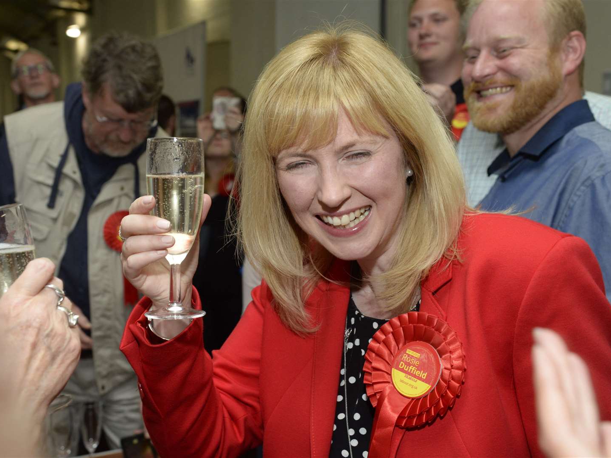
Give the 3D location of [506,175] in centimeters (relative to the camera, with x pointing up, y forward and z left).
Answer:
(19, 210, -70)

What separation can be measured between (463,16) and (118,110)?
152cm

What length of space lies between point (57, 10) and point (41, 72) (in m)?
8.27

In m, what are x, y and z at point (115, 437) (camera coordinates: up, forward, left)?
(-0.99, 2.86, 0.90)

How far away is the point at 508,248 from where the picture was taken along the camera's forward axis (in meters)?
1.26

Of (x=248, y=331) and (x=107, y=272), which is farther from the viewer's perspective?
(x=107, y=272)

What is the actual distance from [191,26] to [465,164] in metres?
4.14

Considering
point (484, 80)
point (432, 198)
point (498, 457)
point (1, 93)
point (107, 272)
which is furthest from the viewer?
point (1, 93)

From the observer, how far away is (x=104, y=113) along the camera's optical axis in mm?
2732

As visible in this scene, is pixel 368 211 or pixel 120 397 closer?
pixel 368 211

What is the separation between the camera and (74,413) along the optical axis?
1684mm

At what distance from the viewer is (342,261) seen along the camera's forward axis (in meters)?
1.61

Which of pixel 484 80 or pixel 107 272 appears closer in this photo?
pixel 484 80

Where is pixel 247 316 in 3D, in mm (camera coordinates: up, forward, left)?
(-236, 1616, 156)

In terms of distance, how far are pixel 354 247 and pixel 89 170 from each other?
1.92 metres

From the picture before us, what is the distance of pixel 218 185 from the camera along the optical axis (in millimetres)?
3206

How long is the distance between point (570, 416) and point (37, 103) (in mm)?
4508

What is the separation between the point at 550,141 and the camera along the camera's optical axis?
1.96 m

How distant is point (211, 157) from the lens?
3.33 metres

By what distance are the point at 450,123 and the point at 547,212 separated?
97 cm

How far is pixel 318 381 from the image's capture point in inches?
56.0

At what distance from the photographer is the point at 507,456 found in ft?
3.91

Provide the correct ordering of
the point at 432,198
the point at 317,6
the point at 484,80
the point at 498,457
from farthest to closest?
the point at 317,6 > the point at 484,80 > the point at 432,198 > the point at 498,457
